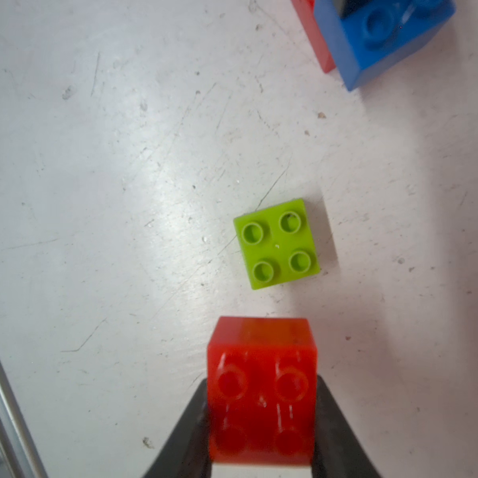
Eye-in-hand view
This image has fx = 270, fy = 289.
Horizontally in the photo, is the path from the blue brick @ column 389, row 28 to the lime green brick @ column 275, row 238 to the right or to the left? Left
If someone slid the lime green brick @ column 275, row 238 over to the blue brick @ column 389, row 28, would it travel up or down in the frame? Up
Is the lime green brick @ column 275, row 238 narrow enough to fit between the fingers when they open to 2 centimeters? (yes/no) No
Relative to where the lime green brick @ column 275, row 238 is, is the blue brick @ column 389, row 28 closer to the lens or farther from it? Closer
